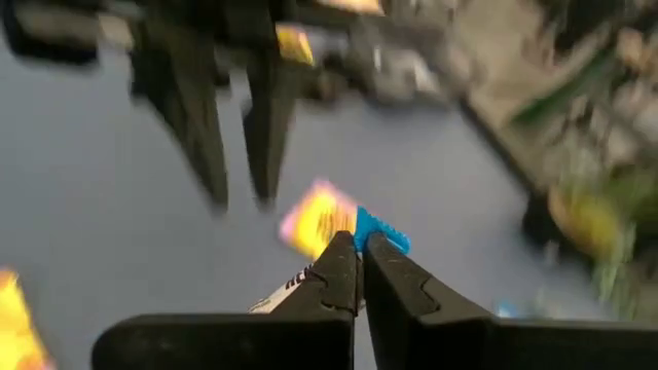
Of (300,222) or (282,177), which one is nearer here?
(300,222)

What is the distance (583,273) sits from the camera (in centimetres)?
41.6

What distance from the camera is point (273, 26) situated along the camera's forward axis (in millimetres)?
180

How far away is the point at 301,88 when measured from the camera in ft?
0.60

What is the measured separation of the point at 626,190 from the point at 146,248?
487mm

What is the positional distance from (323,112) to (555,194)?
11.46 inches

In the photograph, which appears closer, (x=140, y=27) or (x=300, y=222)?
(x=140, y=27)

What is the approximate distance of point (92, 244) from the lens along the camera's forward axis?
225 mm

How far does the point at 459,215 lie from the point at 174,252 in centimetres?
30.8

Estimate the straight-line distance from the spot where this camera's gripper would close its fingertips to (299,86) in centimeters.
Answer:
10.7

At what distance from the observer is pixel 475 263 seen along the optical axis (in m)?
0.36

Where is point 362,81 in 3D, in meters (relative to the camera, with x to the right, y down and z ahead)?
(0.044, -0.147, 0.463)

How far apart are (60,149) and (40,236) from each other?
0.250ft

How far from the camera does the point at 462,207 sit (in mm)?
405

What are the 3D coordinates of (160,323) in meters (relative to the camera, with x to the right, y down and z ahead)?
(-0.018, 0.014, 0.034)

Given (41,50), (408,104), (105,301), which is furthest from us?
(408,104)

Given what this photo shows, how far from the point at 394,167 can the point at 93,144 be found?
301mm

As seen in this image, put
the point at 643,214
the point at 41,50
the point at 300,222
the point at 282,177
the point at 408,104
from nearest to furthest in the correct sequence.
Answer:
the point at 41,50
the point at 300,222
the point at 282,177
the point at 643,214
the point at 408,104

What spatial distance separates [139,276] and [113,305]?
0.02m

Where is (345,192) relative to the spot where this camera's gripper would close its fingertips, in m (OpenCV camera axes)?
(0.005, -0.013, 0.236)

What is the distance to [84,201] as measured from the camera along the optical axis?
0.24 meters

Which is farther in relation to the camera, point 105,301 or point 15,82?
point 15,82

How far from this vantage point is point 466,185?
1.430 ft

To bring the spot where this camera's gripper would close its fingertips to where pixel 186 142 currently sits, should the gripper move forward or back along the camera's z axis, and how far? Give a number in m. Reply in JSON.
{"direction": "forward", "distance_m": 0.050}

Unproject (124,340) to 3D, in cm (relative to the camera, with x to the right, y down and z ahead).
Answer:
(-2.2, 1.6, 3.4)

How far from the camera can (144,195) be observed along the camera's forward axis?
259 mm

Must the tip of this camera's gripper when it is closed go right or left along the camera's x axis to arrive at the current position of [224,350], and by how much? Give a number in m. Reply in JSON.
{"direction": "left", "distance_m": 0.022}
